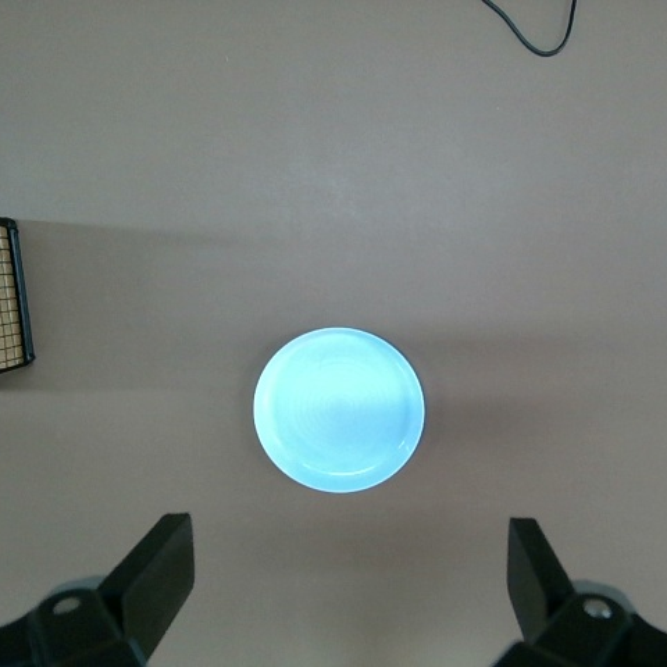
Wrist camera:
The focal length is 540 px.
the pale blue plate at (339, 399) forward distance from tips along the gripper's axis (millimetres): 433
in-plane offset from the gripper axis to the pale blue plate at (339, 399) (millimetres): left 42 / down 62
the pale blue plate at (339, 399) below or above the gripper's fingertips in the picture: above
